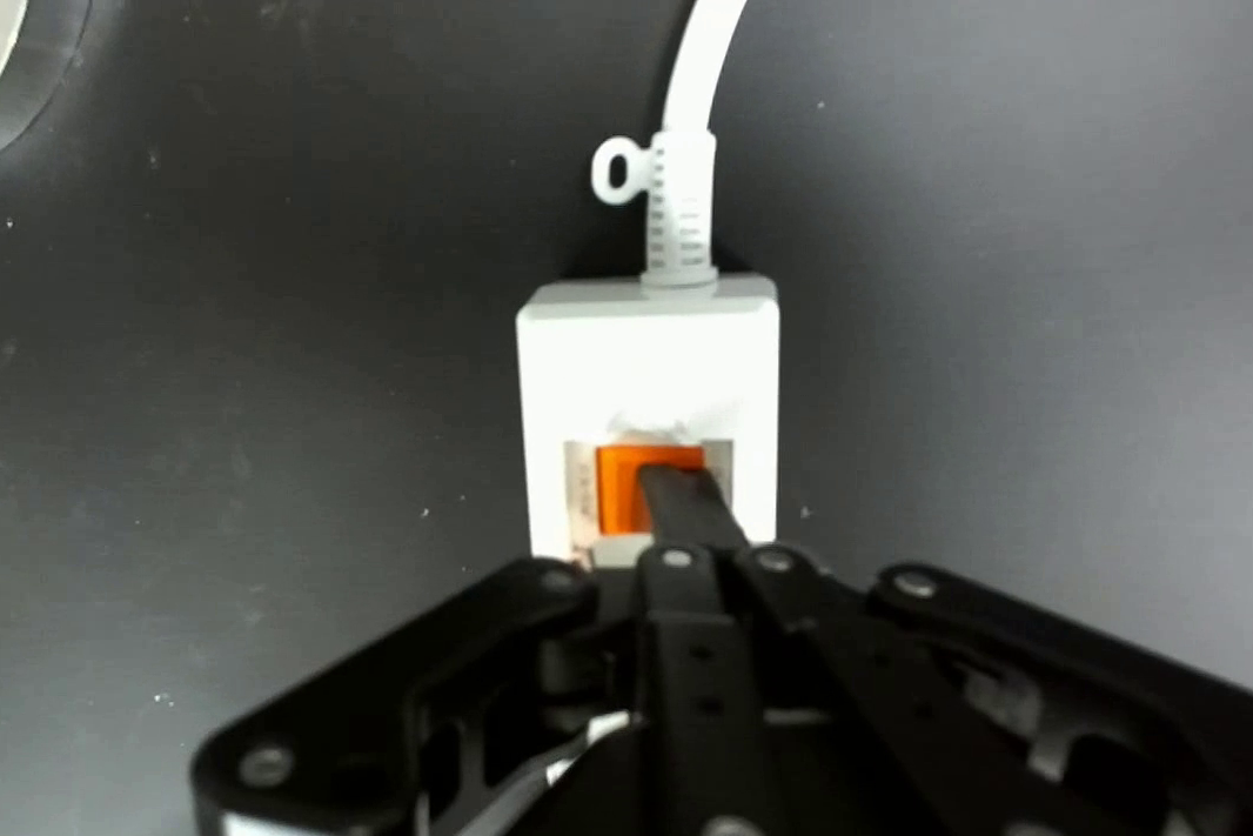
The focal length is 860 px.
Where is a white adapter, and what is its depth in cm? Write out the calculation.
Location: (645, 362)
Endpoints: (524, 424), (777, 408)
Span in pixels = sqrt((777 - 524)^2 + (424 - 408)^2) = 254 px
Actual span ≈ 4.9 cm
Depth = focal length * actual span / span in pixels = 860 * 4.9 / 254 = 16.6 cm
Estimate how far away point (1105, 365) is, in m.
0.180
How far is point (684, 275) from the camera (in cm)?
18.0
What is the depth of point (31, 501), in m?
0.254
